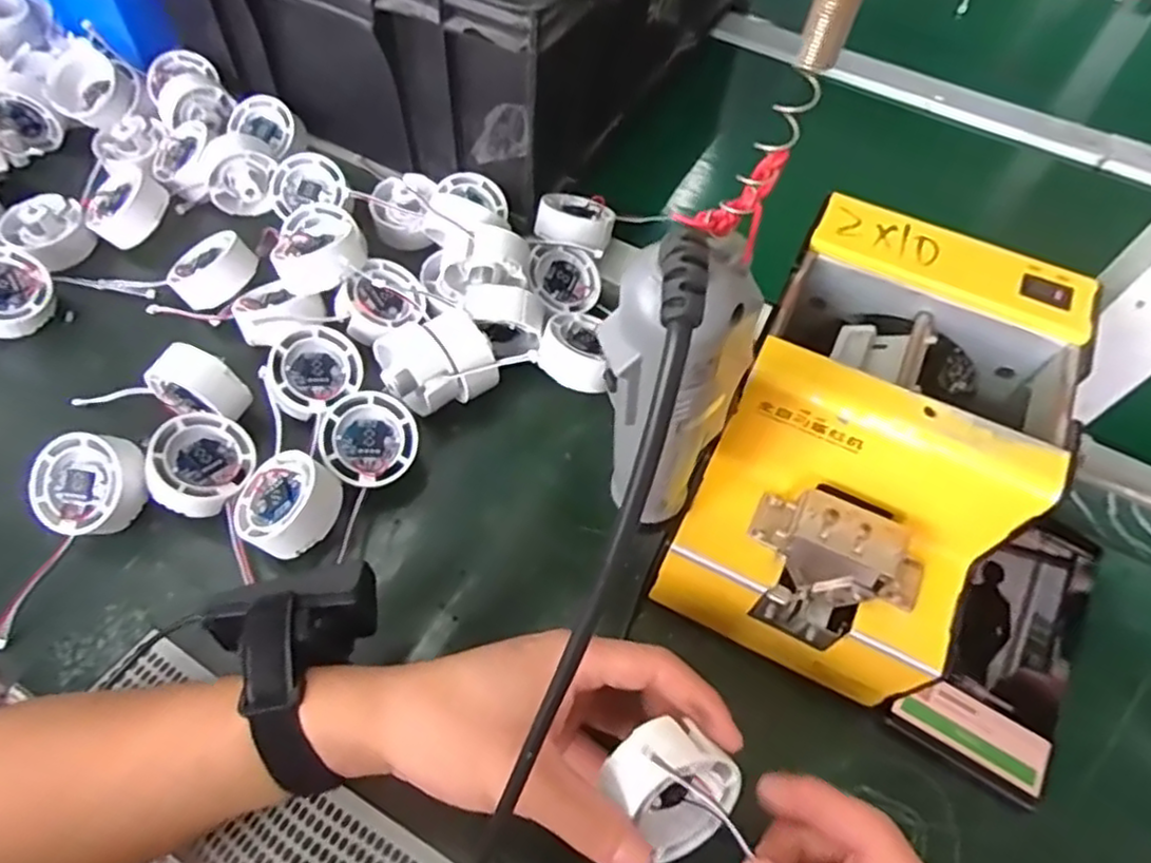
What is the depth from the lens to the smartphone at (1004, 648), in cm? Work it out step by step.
Opposite edges: (1091, 544), (955, 765)
Actual size parallel to the image plane: about 13.7 cm
Size in the image = sqrt((1091 - 955)^2 + (765 - 544)^2) = 259 px
Focal length: about 710 px
Depth = focal length * actual size / size in the image = 710 * 13.7 / 259 = 37.6 cm
